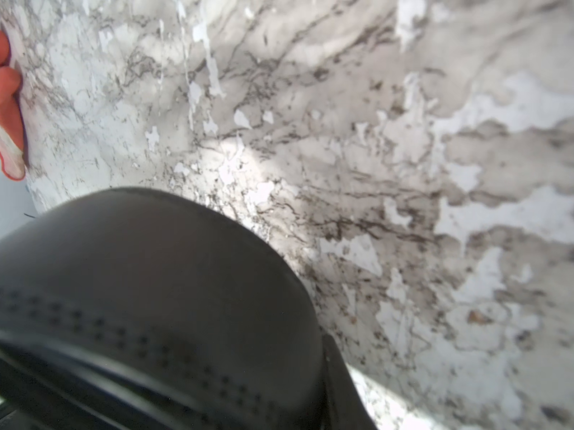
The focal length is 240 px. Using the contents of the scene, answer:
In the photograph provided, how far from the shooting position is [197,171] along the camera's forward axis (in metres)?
0.121

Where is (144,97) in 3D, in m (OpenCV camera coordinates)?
(-0.077, -0.059, 0.131)

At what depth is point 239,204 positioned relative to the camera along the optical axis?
0.357 feet

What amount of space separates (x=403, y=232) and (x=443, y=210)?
12 millimetres

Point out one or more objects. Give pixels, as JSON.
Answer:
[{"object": "coil", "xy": [130, 268]}]

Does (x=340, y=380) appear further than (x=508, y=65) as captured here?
Yes

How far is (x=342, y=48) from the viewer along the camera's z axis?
6.5 cm

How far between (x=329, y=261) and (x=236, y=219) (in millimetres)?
49

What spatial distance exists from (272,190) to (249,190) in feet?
0.043

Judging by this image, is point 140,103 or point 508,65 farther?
point 140,103

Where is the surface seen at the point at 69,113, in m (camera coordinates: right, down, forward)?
(-0.183, -0.080, 0.205)

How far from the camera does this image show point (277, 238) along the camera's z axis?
0.331 feet

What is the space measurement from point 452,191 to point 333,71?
0.145 feet

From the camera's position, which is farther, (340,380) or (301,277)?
(301,277)

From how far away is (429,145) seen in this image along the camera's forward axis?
6.0cm

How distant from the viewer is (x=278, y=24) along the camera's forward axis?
0.074m

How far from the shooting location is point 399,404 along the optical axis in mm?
87

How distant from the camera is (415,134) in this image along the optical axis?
0.061 m
